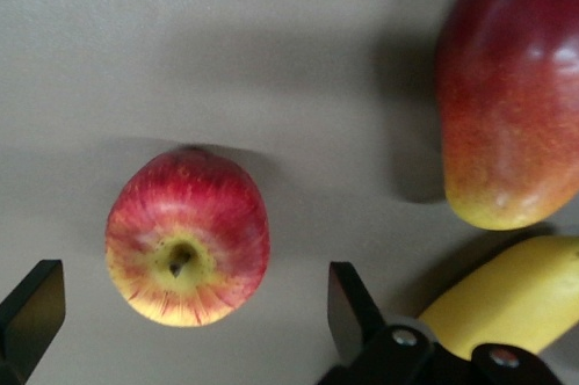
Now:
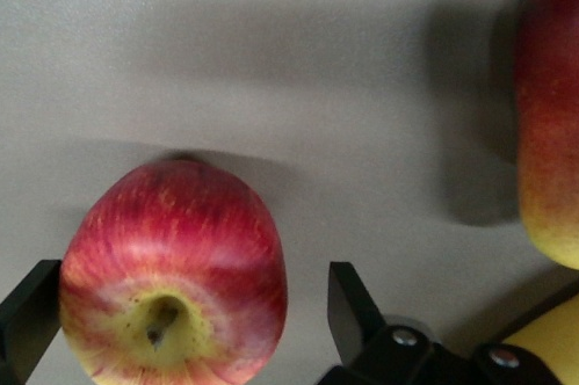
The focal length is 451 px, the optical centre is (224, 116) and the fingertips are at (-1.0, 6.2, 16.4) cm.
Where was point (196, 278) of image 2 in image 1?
[204, 225]
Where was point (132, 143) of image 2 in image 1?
[153, 138]
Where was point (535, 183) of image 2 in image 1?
[450, 165]
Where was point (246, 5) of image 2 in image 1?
[240, 34]
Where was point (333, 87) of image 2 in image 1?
[306, 96]
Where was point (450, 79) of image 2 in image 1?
[394, 89]
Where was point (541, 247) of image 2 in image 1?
[460, 215]
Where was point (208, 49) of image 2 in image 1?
[212, 67]
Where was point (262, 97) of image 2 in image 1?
[253, 103]
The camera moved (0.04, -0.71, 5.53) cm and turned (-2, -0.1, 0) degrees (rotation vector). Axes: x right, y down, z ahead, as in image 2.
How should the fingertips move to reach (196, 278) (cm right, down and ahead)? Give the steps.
In image 1: (204, 225)
Lens distortion: small
Without the rotation = (204, 225) rotated by (2, 0.1, 0) degrees = (205, 208)
Parallax in y = 208 − 278 = -70 px
Pixels from centre = 208 − 116 = 92 px
Depth = (focal length × move down − pixels from centre × move ahead) ÷ parallax = (451 × (-0.71) − 92 × 5.53) ÷ (-70) = (-320.21 − 508.76) ÷ (-70) = -828.97 ÷ (-70) = 11.8 cm
Right of the camera = (x − centre x) × depth ÷ focal length = (196 − 224) × 11.8 ÷ 451 = -0.7 cm
Down from the camera = (y − centre y) × depth ÷ focal length = (278 − 116) × 11.8 ÷ 451 = 4.2 cm
Offset = (right, down, depth) − fingertips = (-0.7, 4.2, 11.8) − (-1.0, 6.2, 16.4) = (0.3, -2.0, -4.6) cm
Between the fingers? no
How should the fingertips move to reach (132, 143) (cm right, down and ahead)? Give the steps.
In image 1: (153, 138)
Lens distortion: small
Without the rotation = (153, 138) rotated by (2, 0.1, 0) degrees = (154, 122)
Parallax in x = 154 − 132 = 22 px
Pixels from centre = 154 − 224 = -70 px
Depth = (focal length × move right − pixels from centre × move ahead) ÷ parallax = (451 × 0.04 − (-70) × 5.53) ÷ 22 = (18.04 − (-387.1)) ÷ 22 = 405.14 ÷ 22 = 18.4 cm
Right of the camera = (x − centre x) × depth ÷ focal length = (132 − 224) × 18.4 ÷ 451 = -3.8 cm
Down from the camera = (y − centre y) × depth ÷ focal length = (143 − 116) × 18.4 ÷ 451 = 1.1 cm
Offset = (right, down, depth) − fingertips = (-3.8, 1.1, 18.4) − (-1.0, 6.2, 16.4) = (-2.8, -5.1, 2.0) cm
Between the fingers? no
